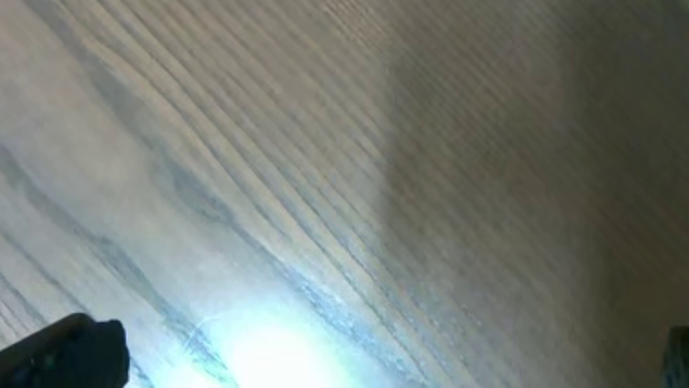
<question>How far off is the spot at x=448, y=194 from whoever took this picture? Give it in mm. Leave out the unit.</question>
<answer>246</answer>
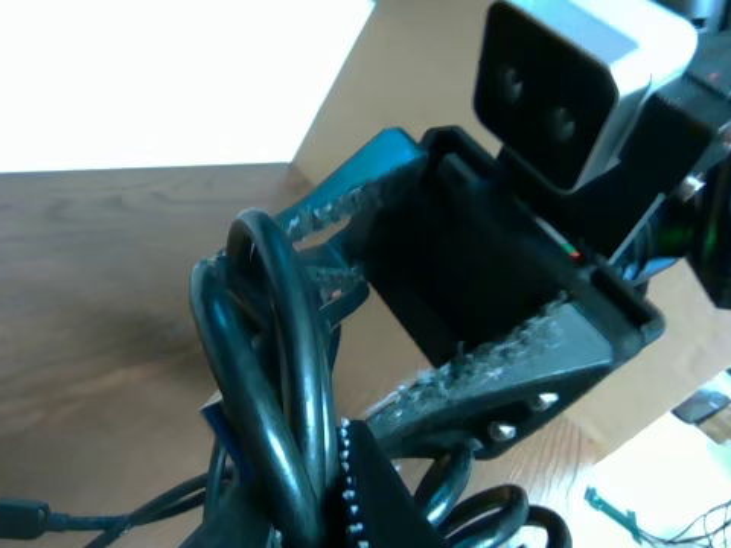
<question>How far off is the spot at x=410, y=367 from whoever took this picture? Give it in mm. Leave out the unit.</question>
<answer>752</answer>
